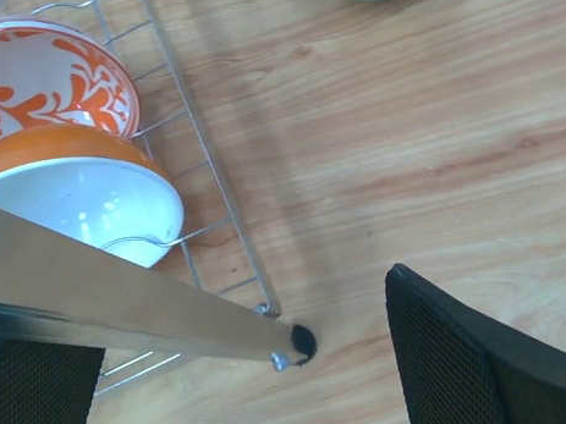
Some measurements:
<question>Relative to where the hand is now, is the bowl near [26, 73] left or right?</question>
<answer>left</answer>
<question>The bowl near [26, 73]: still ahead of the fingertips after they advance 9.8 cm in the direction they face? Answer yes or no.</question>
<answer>yes</answer>
